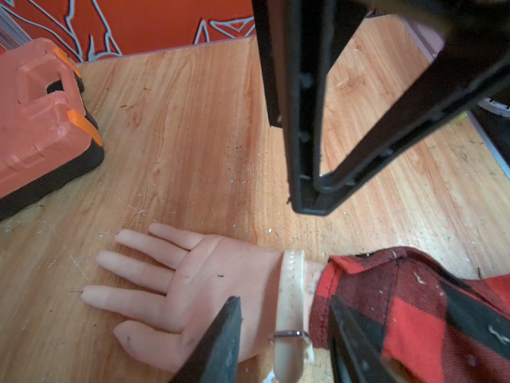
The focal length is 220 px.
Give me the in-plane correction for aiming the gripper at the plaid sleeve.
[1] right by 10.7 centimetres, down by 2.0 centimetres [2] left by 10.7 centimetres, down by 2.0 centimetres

[1] right by 10.7 centimetres, down by 2.0 centimetres

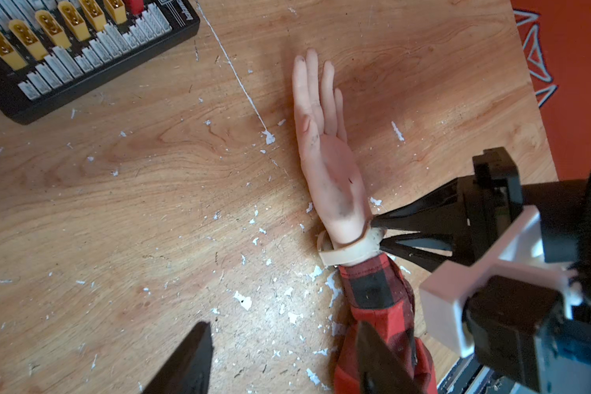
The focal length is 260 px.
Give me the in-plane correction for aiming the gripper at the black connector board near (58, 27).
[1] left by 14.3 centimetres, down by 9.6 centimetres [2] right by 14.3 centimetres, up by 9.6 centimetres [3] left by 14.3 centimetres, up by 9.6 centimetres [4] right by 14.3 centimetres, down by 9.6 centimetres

[3] left by 14.3 centimetres, up by 9.6 centimetres

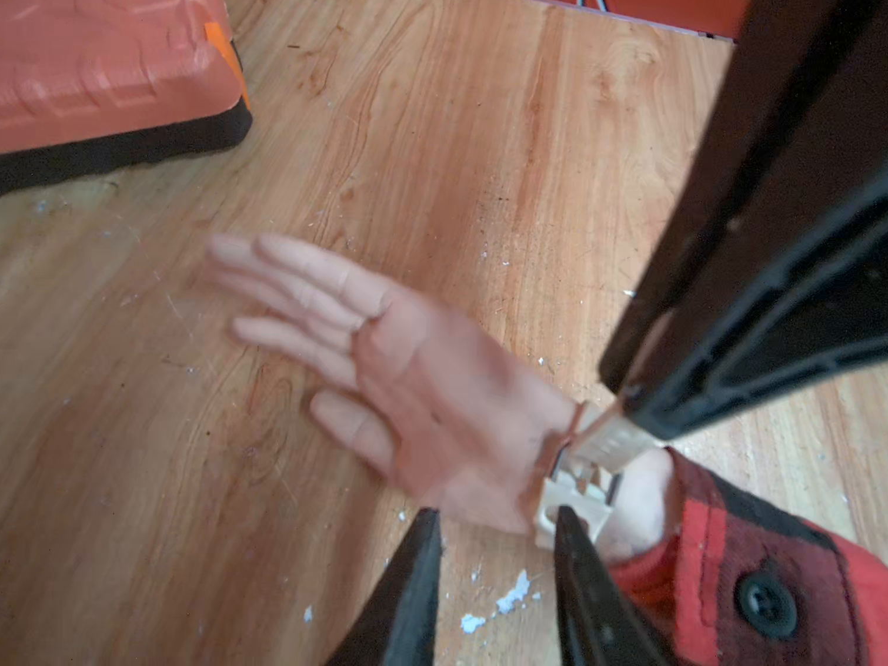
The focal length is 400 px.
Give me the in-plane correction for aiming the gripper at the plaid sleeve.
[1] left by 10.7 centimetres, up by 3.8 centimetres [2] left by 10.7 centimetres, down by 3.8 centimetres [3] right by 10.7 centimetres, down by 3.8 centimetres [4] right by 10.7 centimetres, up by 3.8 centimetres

[3] right by 10.7 centimetres, down by 3.8 centimetres

